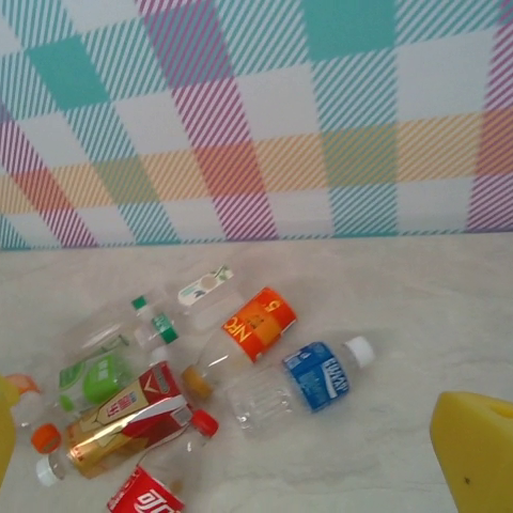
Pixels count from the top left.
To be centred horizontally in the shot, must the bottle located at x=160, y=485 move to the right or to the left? Right.
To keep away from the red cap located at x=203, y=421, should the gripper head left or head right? Right.
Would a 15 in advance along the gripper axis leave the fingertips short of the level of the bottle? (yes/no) No.
